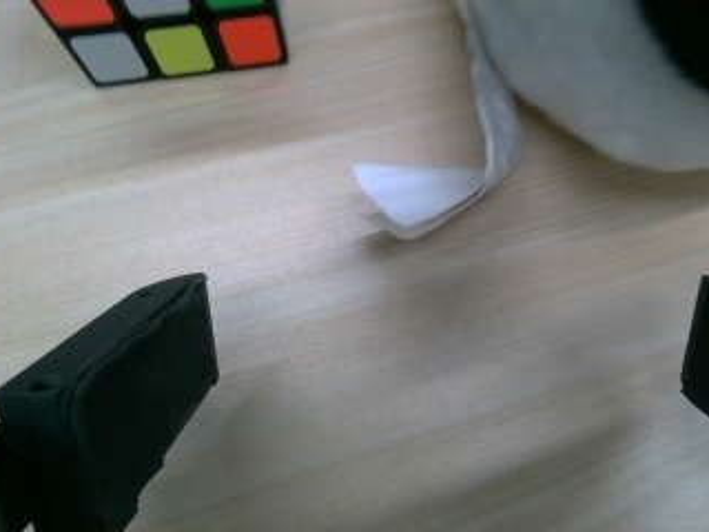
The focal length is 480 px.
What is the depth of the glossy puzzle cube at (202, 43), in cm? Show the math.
Actual size ≈ 5.6 cm
Edge pixels: (63, 43), (284, 43)
Apparent size = 284 − 63 = 221 px
Distance = focal length × actual size ÷ apparent size = 480 × 5.6 ÷ 221 = 12.2 cm
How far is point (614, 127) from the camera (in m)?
0.10
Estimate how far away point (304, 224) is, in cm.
12.2
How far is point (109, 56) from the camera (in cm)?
12.8
